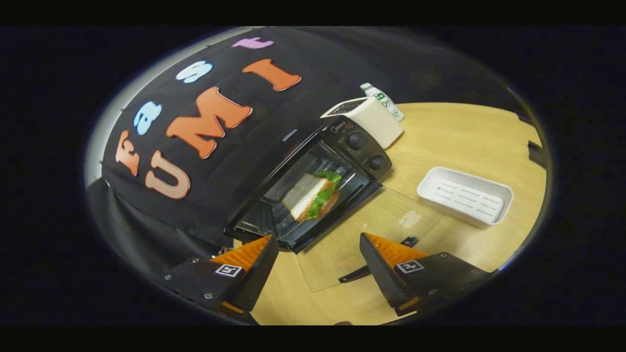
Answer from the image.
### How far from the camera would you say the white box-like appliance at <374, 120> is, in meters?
0.355 m

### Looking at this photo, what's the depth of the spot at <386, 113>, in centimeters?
35.9 cm

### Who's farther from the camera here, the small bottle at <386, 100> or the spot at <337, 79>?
the spot at <337, 79>

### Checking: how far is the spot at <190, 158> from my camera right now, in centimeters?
63.9 cm

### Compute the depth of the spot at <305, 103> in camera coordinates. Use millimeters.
718 mm

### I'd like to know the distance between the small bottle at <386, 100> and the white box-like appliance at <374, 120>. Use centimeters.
15.3 cm

